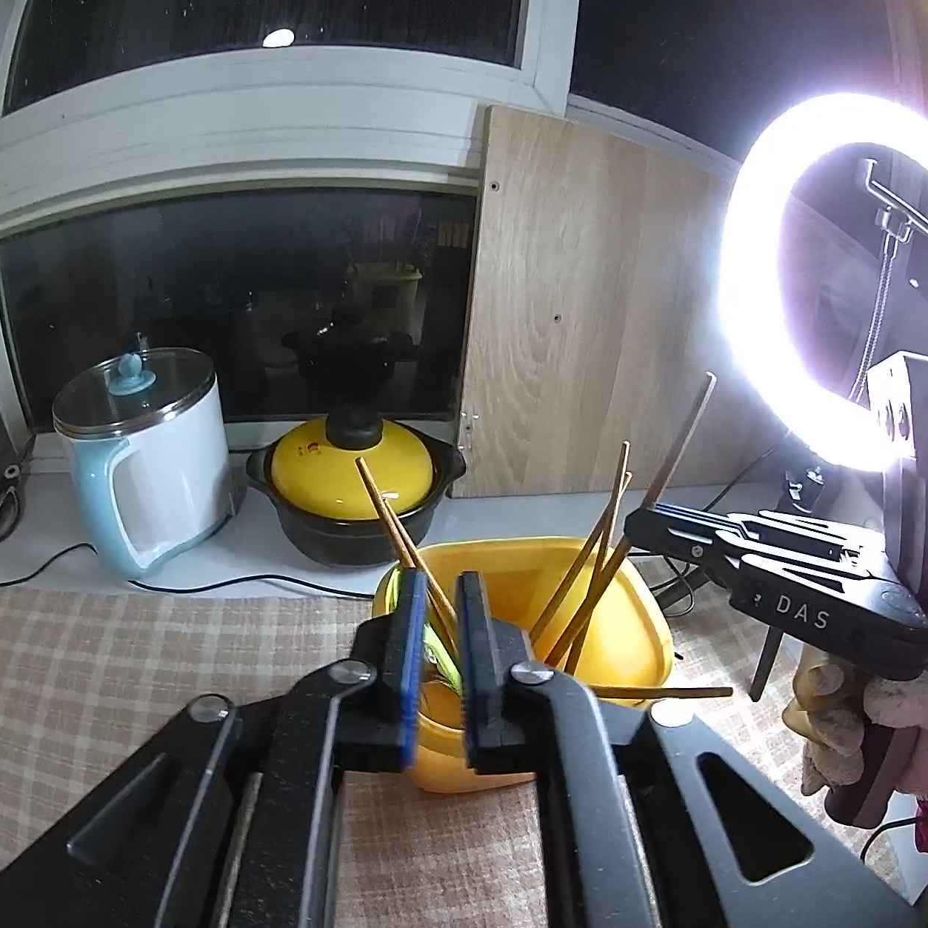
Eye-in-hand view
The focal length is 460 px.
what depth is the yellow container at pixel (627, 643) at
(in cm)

It's about 22.3 centimetres away.

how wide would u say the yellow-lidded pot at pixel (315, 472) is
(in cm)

About 8.7 centimetres, judging by the image.

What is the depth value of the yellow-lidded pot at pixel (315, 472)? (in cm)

The depth is 36.2 centimetres.

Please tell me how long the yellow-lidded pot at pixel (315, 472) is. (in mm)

It's about 143 millimetres long.

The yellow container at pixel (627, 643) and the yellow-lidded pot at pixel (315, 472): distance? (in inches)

About 10.4 inches, straight-line.

